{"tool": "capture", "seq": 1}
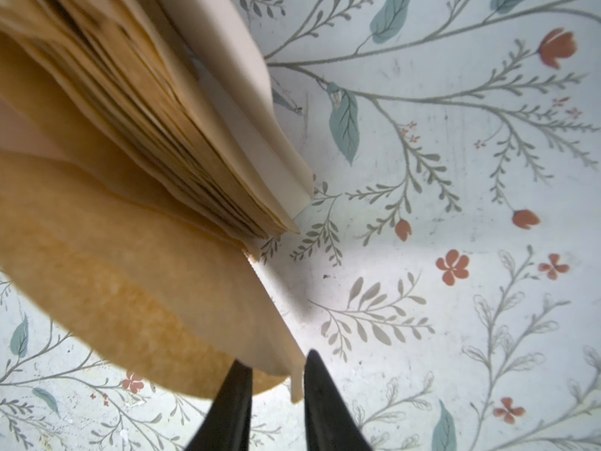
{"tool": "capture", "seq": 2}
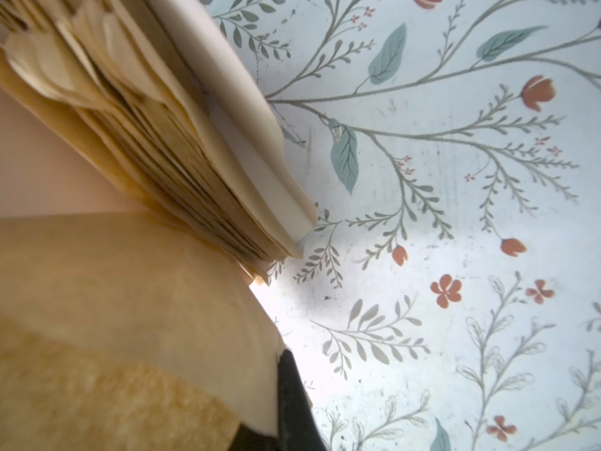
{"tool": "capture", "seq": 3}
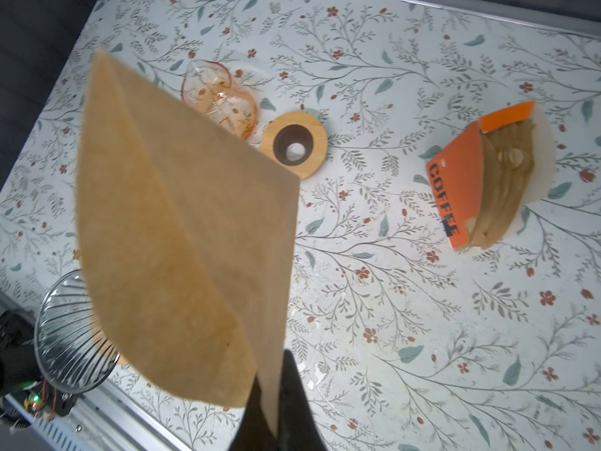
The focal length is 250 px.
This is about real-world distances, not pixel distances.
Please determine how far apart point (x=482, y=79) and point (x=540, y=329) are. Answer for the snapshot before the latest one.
about 128mm

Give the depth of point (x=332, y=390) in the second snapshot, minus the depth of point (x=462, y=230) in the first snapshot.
22mm

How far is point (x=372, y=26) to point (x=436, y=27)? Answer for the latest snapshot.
about 92mm

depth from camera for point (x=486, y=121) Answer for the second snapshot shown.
about 142mm

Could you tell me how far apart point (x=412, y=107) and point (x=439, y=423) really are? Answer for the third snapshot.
about 387mm

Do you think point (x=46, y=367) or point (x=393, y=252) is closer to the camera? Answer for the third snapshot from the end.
point (x=393, y=252)

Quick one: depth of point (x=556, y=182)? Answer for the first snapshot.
about 133mm

